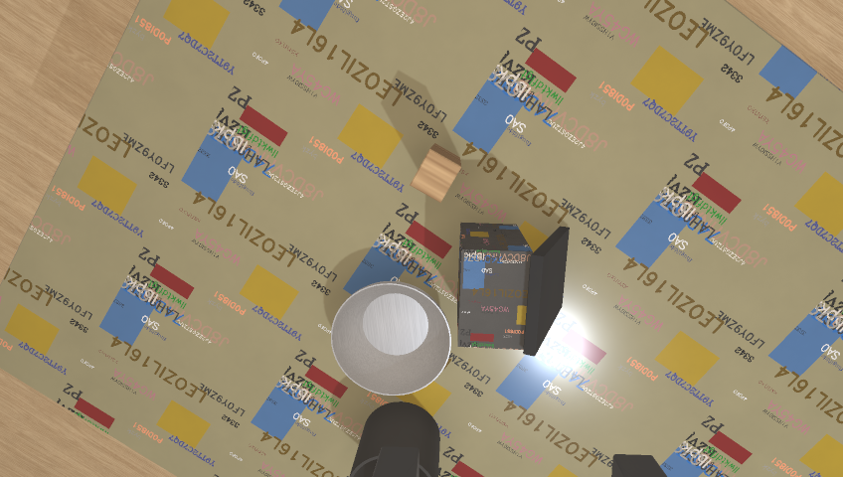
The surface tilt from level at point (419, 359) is 46 degrees.
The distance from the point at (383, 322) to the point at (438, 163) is 214 mm.
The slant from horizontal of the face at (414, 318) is 0 degrees.
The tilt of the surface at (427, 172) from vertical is 90 degrees.
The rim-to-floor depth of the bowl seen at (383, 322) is 41 mm.
